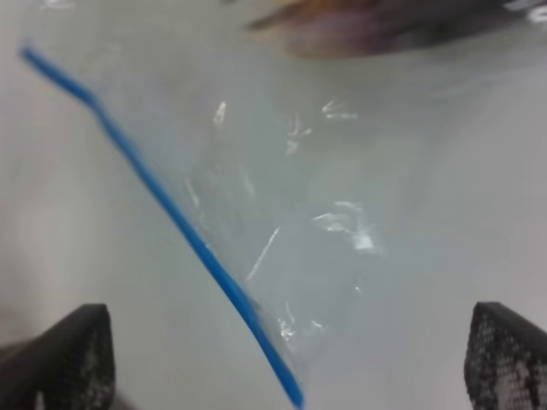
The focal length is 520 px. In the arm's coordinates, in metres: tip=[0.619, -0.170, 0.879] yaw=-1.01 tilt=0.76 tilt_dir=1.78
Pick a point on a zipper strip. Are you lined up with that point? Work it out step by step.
Zipper strip: at (172, 214)
Spot straight below the gripper: (494, 237)
Offset right in the image ≈ -0.215 m
Offset up in the image ≈ -0.015 m (as if seen from straight overhead; perspective puts the point's pixel above the landing spot)
Image right, in the arm's axes = (cos(yaw), sin(yaw)) = (cos(-1.01), sin(-1.01)) = (0.532, -0.847)
Image up, in the arm's axes = (-sin(yaw), cos(yaw)) = (0.847, 0.532)
Move = offset right × image right + offset up × image up = -0.215 × (0.532, -0.847) + (-0.015) × (0.847, 0.532) = (-0.127, 0.174) m
New position = tip + move = (0.619, -0.170) + (-0.127, 0.174) = (0.492, 0.004) m
Length of the move = √((-0.127)² + 0.174²) = 0.215 m
Lined up (within 0.02 m)? 0.215 ≥ 0.02, so no
